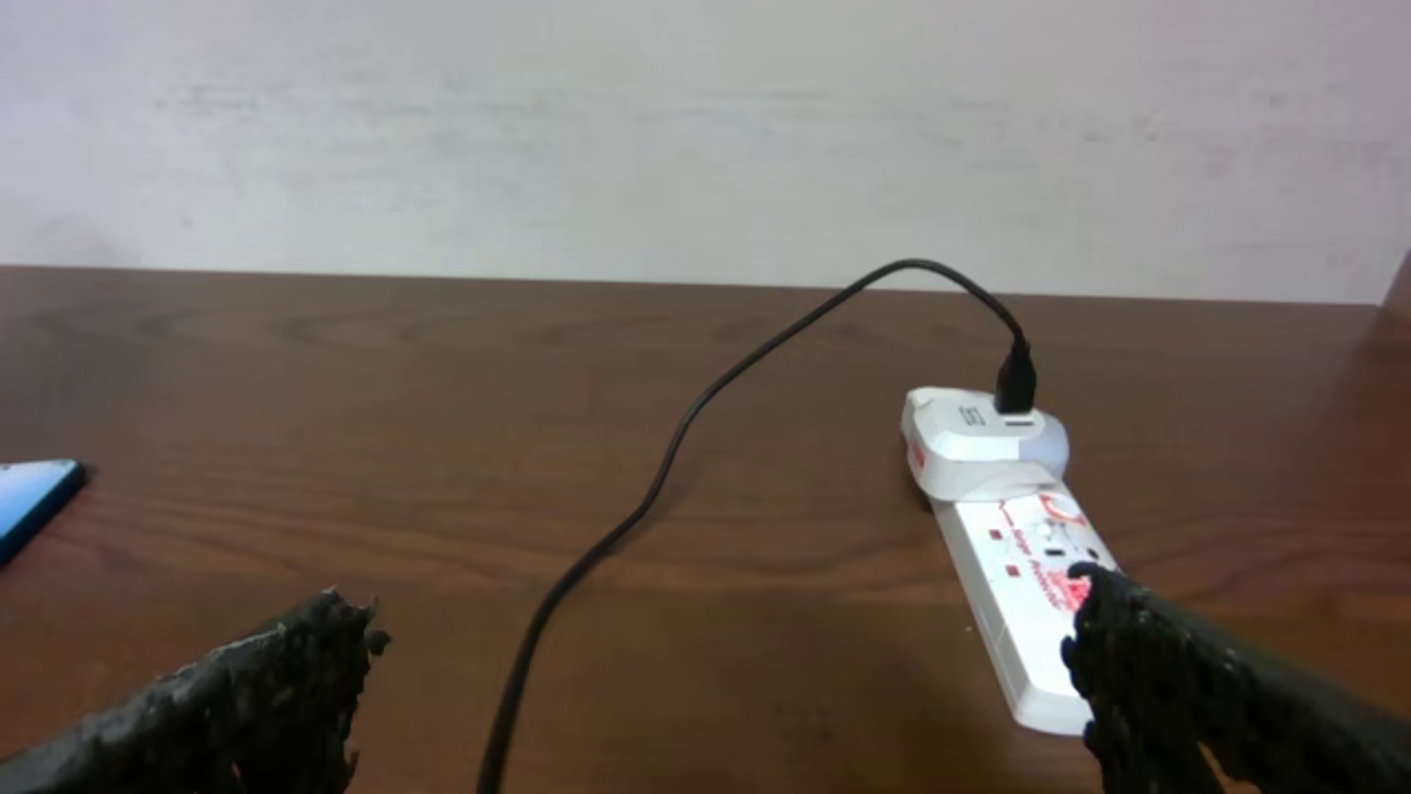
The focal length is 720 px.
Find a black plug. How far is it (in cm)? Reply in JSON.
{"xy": [1017, 387], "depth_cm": 33.8}
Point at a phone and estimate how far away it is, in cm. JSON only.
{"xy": [40, 484], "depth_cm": 36.5}
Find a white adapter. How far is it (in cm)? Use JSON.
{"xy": [986, 459], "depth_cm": 33.0}
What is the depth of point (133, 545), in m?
0.344
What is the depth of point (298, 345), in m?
0.522
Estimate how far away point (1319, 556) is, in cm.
34.9
